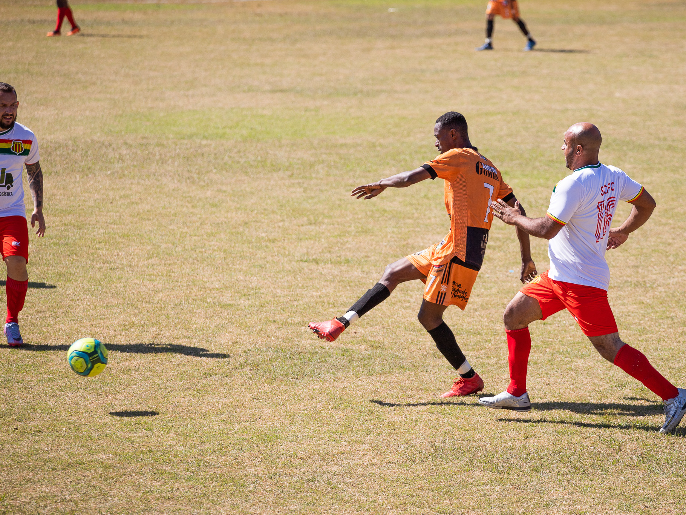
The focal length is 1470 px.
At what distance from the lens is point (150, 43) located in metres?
52.5

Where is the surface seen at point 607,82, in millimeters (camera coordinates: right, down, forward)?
(8049, -5316, 44856)

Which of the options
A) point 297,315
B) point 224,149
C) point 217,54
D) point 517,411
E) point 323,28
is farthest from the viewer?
point 323,28

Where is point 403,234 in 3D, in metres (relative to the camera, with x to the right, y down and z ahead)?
(0.95, -0.35, 22.90)

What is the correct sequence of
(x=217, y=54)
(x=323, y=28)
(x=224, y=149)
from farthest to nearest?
(x=323, y=28)
(x=217, y=54)
(x=224, y=149)

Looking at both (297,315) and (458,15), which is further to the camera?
(458,15)

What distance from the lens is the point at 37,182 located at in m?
15.7

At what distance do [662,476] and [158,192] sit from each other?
56.4 feet

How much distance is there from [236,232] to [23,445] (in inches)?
472

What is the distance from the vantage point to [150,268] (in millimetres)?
19596

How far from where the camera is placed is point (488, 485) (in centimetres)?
1020

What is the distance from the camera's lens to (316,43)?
5453 cm

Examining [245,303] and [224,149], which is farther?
[224,149]

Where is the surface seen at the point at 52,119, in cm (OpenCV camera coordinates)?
(-702, -334, 3562)

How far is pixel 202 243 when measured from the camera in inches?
854

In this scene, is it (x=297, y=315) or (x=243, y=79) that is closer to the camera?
(x=297, y=315)

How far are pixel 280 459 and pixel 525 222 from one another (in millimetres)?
2649

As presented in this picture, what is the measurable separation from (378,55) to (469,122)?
15.8 metres

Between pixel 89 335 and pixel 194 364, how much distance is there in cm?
176

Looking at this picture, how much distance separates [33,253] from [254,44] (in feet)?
113

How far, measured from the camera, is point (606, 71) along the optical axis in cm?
4714

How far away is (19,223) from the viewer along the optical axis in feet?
49.2

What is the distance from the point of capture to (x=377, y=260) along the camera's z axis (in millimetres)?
20753
